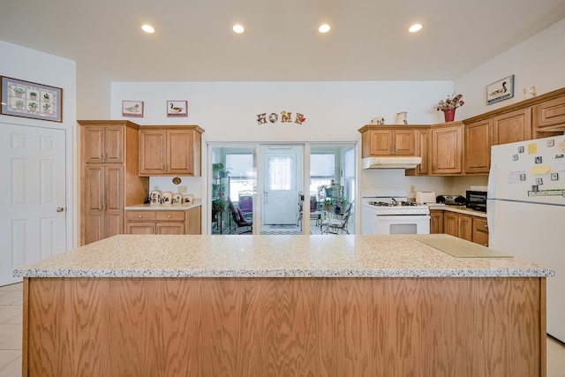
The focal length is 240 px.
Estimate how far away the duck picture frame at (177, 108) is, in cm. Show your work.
Endpoints: (166, 108), (188, 108)
True size ~ 35.9 cm
Size in the image = 188 - 166 = 22 px
Depth = focal length * true size / size in the image = 240 * 35.9 / 22 = 391.6 cm
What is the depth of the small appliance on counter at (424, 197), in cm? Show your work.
Endpoints: (415, 197), (436, 197)
True size ~ 32.8 cm
Size in the image = 436 - 415 = 21 px
Depth = focal length * true size / size in the image = 240 * 32.8 / 21 = 374.9 cm
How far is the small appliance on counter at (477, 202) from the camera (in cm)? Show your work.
Endpoints: (476, 190), (476, 210)
True size ~ 26.6 cm
Size in the image = 210 - 190 = 20 px
Depth = focal length * true size / size in the image = 240 * 26.6 / 20 = 319.2 cm
